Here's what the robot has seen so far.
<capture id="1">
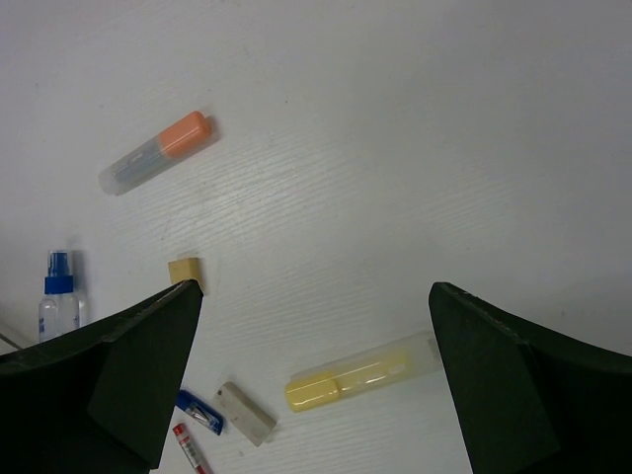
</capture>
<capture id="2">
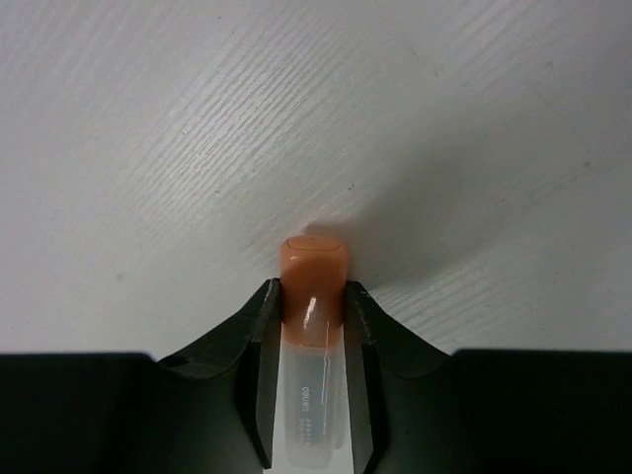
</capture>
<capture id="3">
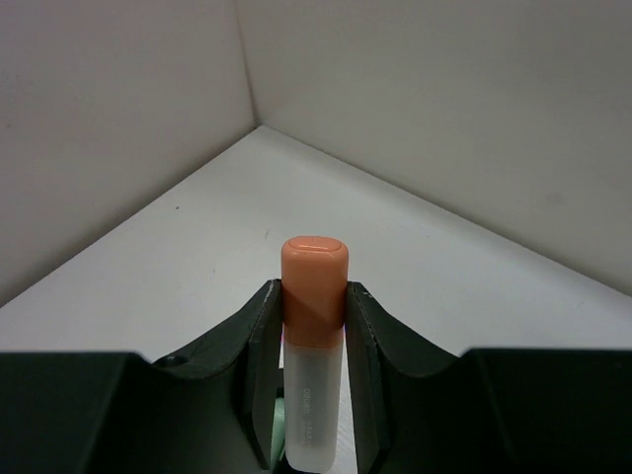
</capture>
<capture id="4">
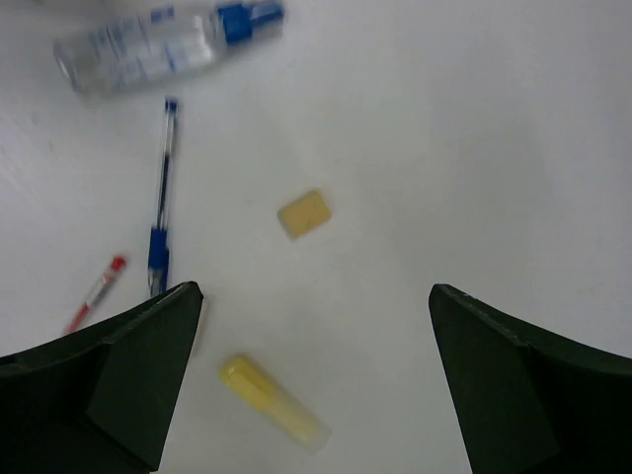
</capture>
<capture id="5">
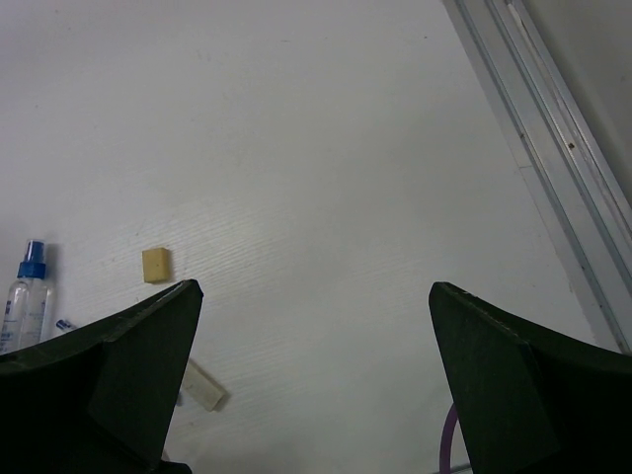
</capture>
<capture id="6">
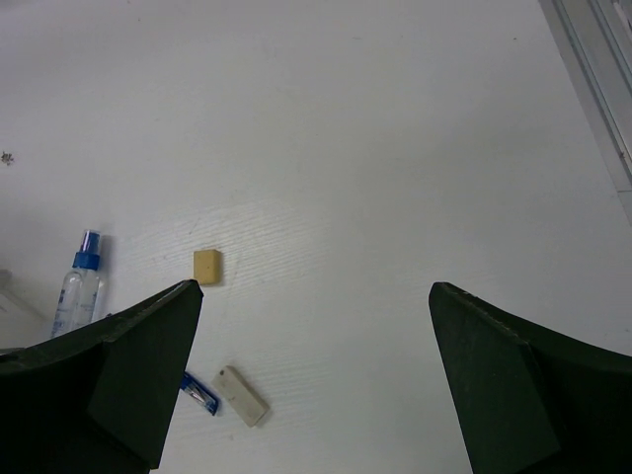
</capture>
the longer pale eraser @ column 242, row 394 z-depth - 0.34 meters.
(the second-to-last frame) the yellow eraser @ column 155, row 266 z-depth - 0.38 meters.
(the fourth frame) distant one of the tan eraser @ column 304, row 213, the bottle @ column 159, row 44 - The tan eraser.
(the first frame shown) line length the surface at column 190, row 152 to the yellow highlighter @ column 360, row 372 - 0.23 meters.
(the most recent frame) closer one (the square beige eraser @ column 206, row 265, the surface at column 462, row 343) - The surface at column 462, row 343.
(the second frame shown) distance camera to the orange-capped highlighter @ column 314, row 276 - 0.13 meters.
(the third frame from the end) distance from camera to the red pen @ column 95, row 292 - 0.27 meters.
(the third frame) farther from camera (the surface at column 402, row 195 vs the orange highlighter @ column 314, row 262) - The surface at column 402, row 195.
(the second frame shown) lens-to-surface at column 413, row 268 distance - 0.14 meters.
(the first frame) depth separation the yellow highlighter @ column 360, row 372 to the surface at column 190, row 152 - 0.05 meters.
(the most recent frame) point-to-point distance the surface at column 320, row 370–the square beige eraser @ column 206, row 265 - 0.14 meters.
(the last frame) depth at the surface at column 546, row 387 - 0.07 meters.
